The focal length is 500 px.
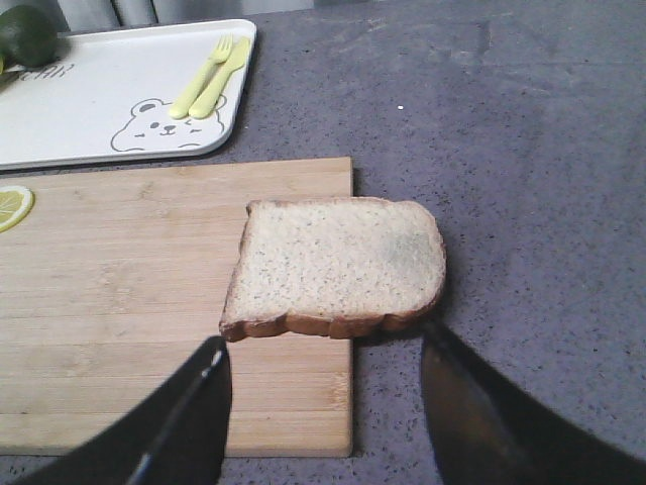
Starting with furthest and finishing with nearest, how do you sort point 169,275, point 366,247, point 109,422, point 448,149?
point 448,149 → point 169,275 → point 366,247 → point 109,422

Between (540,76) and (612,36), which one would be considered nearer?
(540,76)

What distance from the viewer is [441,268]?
309 mm

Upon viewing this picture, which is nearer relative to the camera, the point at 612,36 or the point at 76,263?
the point at 76,263

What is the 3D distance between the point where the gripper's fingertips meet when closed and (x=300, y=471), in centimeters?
18.1

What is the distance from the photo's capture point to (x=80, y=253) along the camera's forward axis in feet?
1.238

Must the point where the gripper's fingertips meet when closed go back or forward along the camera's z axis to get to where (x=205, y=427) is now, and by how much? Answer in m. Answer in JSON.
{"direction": "back", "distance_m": 0.027}

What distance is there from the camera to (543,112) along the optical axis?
455 millimetres

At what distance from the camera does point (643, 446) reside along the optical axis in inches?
10.10

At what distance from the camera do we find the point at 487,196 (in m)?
0.391

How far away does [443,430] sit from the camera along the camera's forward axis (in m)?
0.099

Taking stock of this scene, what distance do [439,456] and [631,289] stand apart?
0.909ft

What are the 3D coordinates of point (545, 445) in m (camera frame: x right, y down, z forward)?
(0.030, 0.029, 0.067)

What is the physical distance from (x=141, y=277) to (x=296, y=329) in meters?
0.125

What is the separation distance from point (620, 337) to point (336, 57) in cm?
41.3

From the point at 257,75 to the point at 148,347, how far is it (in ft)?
1.166

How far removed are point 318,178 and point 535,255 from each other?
17.2 centimetres

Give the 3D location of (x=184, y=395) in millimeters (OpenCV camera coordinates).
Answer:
(-23, 28, 85)

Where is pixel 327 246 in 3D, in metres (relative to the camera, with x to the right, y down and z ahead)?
(0.005, 0.010, 0.330)

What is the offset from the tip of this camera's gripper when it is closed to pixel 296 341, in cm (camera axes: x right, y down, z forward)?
(-1.7, 3.5, 18.7)

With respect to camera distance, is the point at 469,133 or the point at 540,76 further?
the point at 540,76

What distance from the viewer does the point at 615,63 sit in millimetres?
496

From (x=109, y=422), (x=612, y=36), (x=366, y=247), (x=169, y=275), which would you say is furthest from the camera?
(x=612, y=36)

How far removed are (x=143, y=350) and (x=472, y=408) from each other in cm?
27.2

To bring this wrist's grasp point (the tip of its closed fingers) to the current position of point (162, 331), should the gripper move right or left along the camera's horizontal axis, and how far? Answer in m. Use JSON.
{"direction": "left", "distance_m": 0.104}

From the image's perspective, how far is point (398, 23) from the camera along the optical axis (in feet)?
2.002

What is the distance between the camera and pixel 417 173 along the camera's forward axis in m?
0.419
